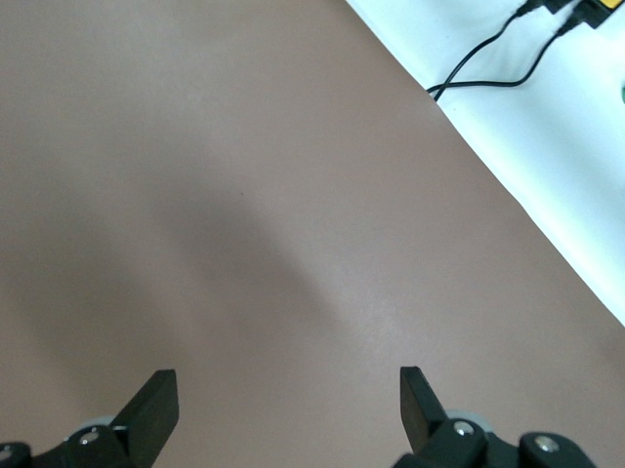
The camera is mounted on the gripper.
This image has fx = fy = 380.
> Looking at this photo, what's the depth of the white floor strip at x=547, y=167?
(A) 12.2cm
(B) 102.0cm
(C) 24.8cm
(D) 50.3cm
(D) 50.3cm
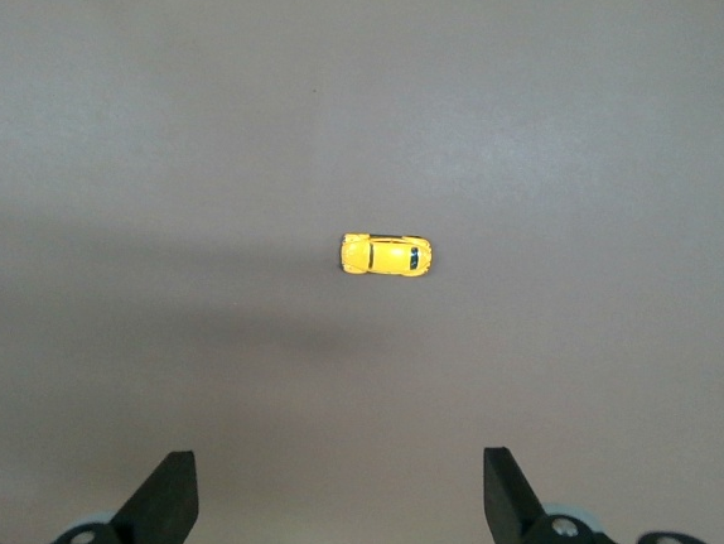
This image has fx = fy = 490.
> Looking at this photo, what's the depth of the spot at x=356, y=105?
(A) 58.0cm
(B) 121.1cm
(A) 58.0cm
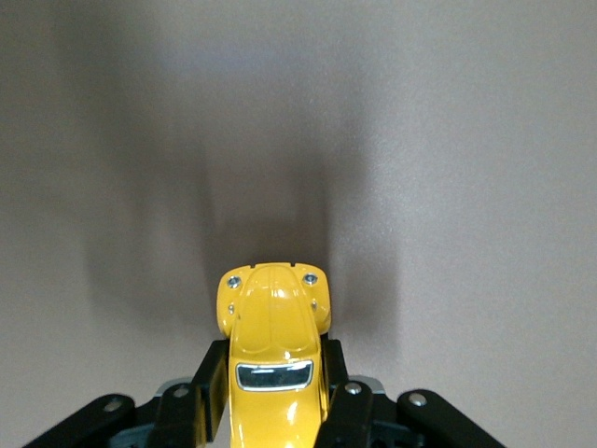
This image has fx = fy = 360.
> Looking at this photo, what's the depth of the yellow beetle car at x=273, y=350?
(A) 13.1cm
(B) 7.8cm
(A) 13.1cm
